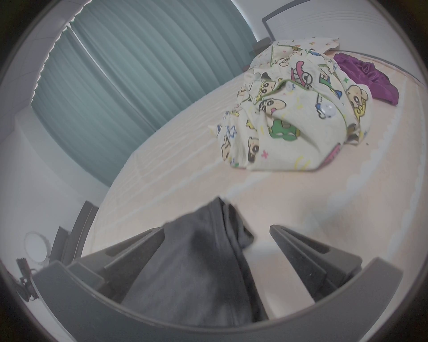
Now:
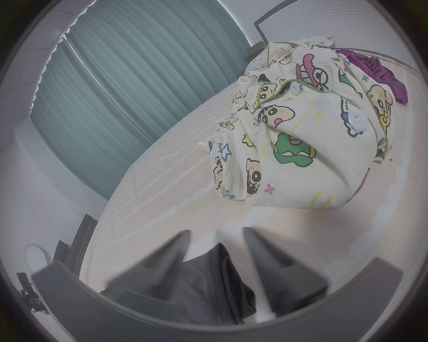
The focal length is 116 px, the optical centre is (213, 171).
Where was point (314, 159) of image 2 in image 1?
[298, 137]
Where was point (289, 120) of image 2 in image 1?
[281, 109]
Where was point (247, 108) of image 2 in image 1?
[250, 100]
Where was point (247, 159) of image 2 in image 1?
[249, 138]
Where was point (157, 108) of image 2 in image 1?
[162, 97]
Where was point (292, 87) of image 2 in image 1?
[287, 85]
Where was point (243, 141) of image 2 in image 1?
[246, 124]
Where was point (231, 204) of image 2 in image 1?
[235, 171]
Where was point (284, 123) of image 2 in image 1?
[277, 111]
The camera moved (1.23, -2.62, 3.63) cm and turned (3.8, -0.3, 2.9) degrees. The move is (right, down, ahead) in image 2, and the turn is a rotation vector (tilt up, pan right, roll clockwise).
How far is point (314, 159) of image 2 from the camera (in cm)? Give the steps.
Match in image 1: (298, 137)
Lens distortion: too large to triangulate
Depth ≈ 7.6 cm
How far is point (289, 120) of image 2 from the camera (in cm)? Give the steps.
Match in image 1: (281, 109)
Lens distortion: too large to triangulate
Depth ≈ 8.5 cm
